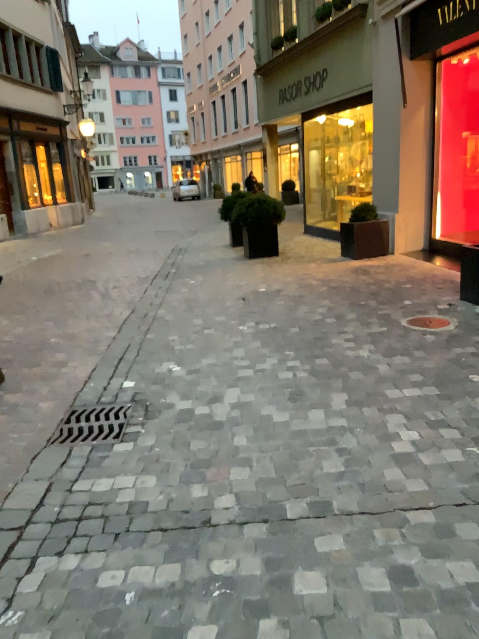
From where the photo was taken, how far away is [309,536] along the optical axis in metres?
1.91

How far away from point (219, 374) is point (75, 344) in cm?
147

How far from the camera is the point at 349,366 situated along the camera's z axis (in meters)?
3.51

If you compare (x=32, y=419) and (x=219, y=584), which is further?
(x=32, y=419)

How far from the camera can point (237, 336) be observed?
433 centimetres

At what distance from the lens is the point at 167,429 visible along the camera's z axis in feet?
9.32

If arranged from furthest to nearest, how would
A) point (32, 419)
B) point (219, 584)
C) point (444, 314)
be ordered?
1. point (444, 314)
2. point (32, 419)
3. point (219, 584)

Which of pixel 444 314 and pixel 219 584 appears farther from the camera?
pixel 444 314

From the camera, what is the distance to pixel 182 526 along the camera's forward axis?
2029 millimetres

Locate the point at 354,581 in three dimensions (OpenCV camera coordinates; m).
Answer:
(0.37, 0.86, 1.69)

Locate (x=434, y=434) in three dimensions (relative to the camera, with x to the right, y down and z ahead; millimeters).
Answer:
(940, 585, 2541)

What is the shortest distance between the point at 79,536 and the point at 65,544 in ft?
0.19

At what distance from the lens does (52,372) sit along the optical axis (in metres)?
3.78

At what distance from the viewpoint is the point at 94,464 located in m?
2.54

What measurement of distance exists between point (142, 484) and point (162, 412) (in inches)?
29.5

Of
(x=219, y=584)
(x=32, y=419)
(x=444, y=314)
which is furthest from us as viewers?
(x=444, y=314)

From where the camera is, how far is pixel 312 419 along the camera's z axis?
9.23 ft

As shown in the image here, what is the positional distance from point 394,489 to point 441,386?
1093 mm

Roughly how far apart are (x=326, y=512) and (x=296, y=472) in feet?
1.04

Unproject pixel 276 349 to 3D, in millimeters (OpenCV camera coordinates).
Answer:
(289, 277, 3967)

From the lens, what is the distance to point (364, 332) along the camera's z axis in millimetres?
4211

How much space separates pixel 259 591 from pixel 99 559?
0.60 meters

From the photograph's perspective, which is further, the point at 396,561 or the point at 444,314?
the point at 444,314
